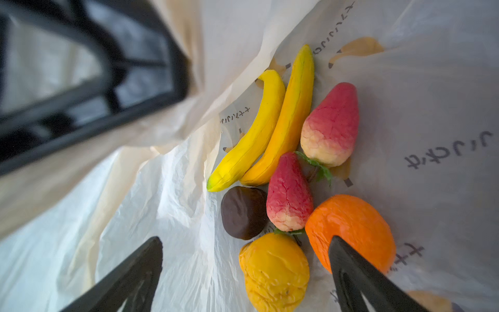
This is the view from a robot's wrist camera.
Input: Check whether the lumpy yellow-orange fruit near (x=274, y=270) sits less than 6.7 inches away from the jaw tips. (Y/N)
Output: Y
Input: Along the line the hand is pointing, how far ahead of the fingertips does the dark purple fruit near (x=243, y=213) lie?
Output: 3.3 inches
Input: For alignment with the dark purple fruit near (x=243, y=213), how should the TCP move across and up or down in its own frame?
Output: 0.2 inches to the left, 2.3 inches down
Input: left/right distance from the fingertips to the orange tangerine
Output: 2.9 inches to the right
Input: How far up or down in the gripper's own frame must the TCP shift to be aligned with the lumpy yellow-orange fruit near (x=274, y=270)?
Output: 2.5 inches down
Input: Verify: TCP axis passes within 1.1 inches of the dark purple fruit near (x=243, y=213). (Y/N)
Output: N
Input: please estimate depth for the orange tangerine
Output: 4.8 inches
